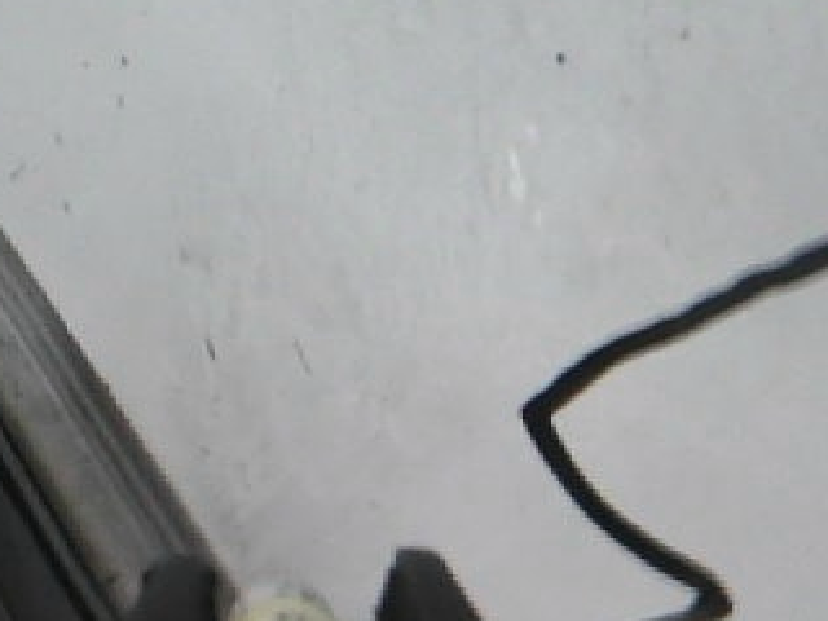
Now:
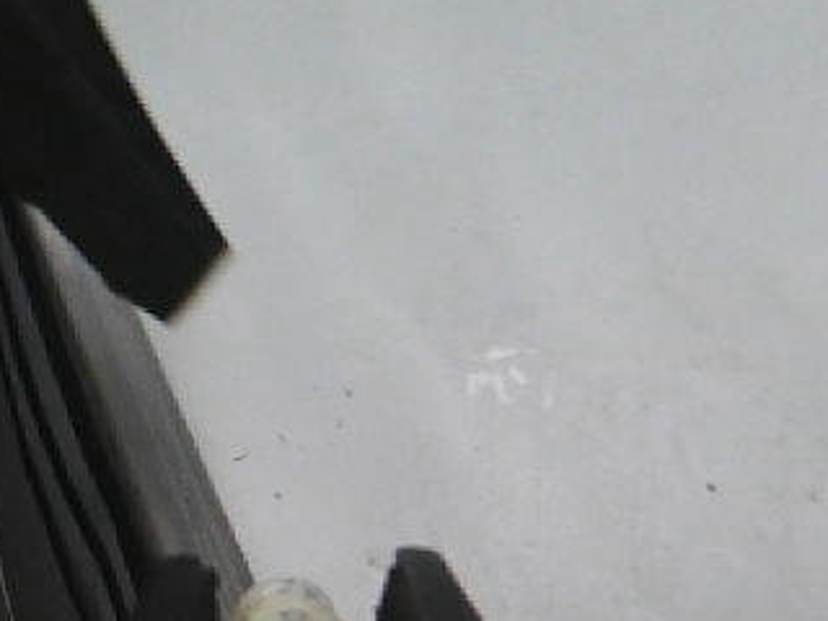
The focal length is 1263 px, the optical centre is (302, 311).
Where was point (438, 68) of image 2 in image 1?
out of view
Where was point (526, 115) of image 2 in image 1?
out of view
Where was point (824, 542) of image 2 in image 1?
[703, 88]
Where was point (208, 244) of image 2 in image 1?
moved
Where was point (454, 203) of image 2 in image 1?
out of view
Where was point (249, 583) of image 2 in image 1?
[51, 310]
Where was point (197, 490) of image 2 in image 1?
out of view
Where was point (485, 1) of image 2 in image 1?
out of view
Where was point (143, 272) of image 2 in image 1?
moved
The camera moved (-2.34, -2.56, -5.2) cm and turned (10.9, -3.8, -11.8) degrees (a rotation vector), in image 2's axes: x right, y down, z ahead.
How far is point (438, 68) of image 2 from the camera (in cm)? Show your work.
Same point in image 1: out of view, so can't triangulate
Estimated depth: about 33.4 cm
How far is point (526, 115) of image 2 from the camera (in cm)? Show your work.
Same point in image 1: out of view, so can't triangulate
Estimated depth: about 31.0 cm
